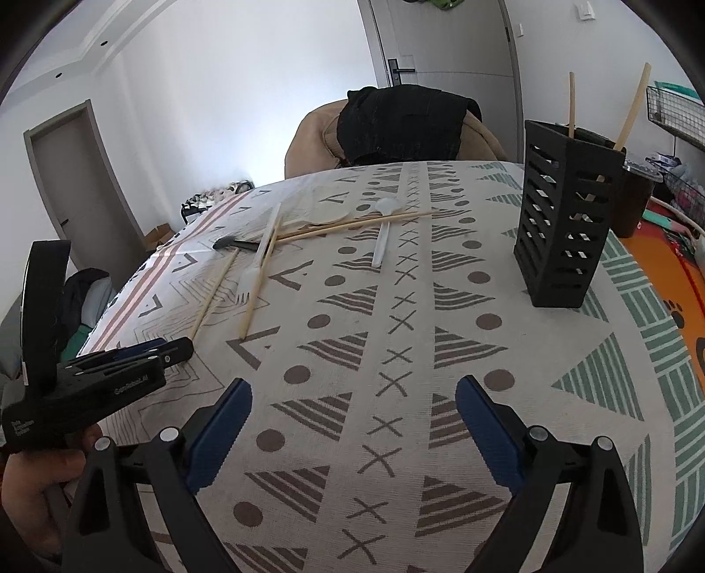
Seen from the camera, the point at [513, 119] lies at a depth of 117 cm.
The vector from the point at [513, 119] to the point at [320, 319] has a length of 181 cm.
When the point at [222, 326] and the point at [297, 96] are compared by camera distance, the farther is the point at [297, 96].
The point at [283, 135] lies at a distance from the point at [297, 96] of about 30 cm.
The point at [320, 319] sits 20 cm from the camera.
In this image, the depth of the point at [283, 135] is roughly 152 cm.
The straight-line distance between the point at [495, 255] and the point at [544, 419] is 15 cm.
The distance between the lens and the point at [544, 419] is 11 cm.
